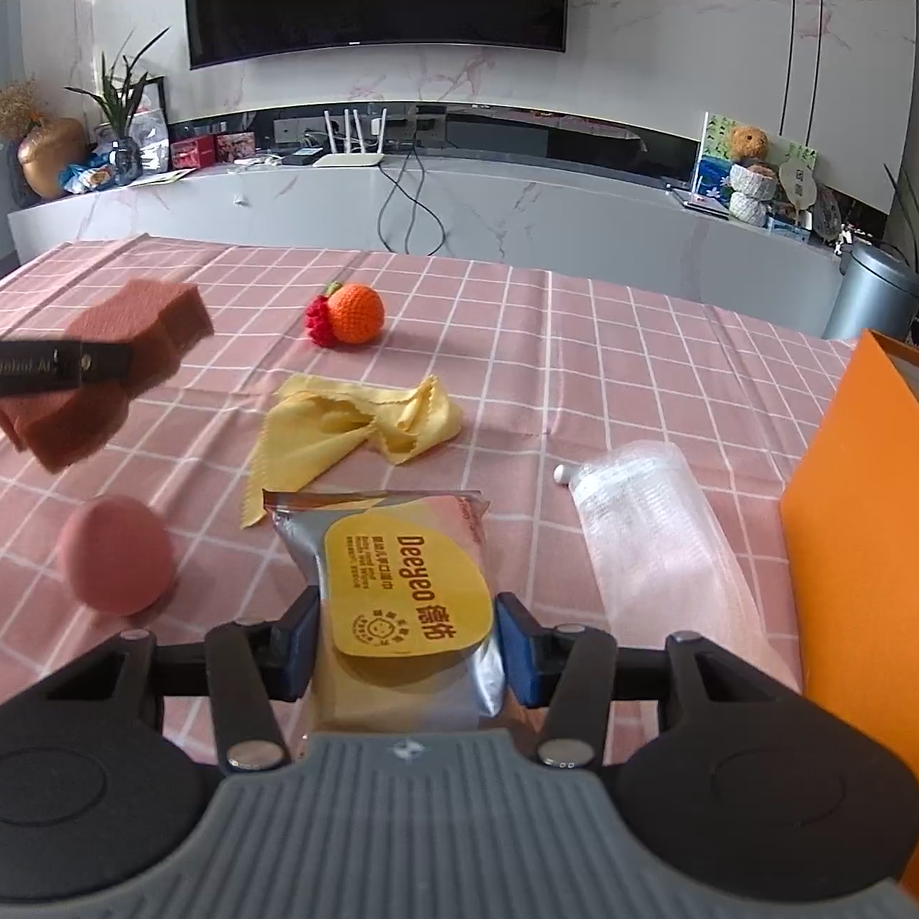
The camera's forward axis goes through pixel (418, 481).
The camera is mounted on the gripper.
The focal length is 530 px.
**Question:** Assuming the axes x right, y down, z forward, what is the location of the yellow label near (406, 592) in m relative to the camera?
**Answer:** [-0.001, 0.031, 0.141]

